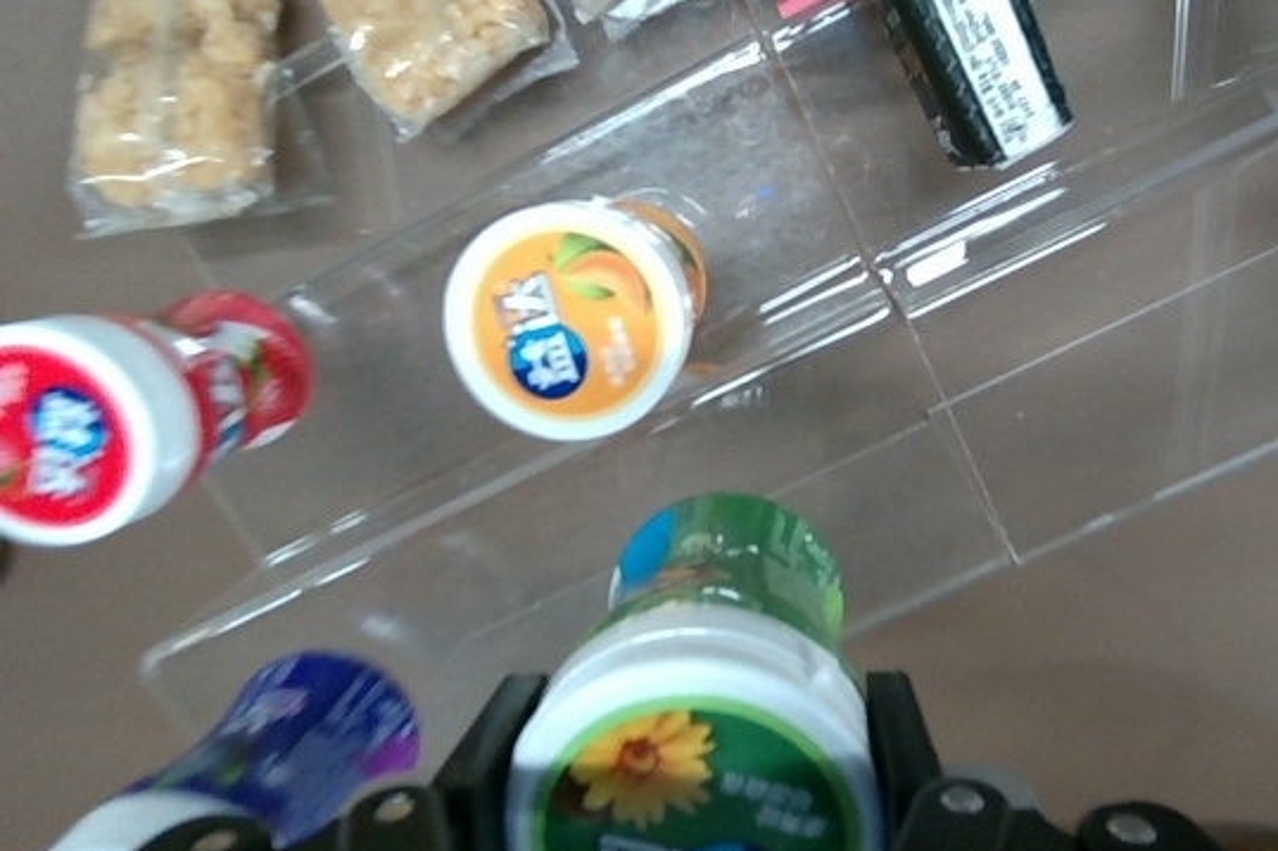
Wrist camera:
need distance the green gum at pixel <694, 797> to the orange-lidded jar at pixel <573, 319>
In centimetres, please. around 11.5 centimetres
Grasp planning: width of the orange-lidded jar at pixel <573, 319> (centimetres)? around 5.8 centimetres
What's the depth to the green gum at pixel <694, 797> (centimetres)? around 12.4 centimetres
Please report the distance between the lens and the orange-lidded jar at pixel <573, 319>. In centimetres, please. around 20.7 centimetres
